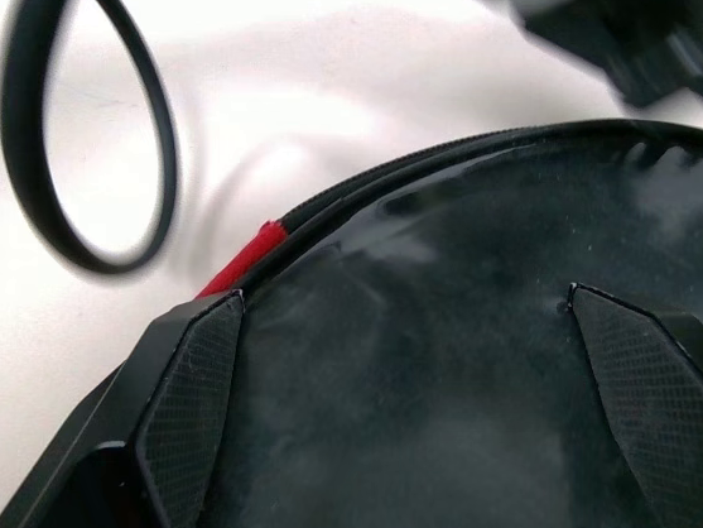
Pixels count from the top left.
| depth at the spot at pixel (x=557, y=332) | 10 cm. |
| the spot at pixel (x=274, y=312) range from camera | 10 cm. |
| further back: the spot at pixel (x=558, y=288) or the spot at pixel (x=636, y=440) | The spot at pixel (x=558, y=288). |
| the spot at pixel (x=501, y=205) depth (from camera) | 12 cm. |
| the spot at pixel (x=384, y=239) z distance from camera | 11 cm. |
